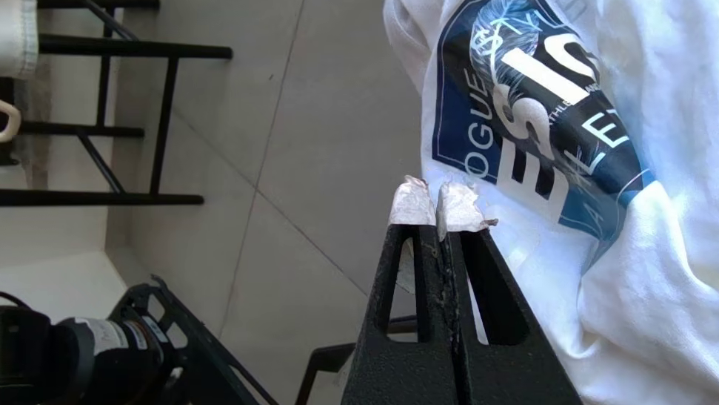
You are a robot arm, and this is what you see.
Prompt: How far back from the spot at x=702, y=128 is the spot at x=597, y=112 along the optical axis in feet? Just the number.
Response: 0.1

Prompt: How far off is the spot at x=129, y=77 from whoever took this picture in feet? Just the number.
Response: 5.5

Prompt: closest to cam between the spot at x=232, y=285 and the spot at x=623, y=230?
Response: spot at x=623, y=230

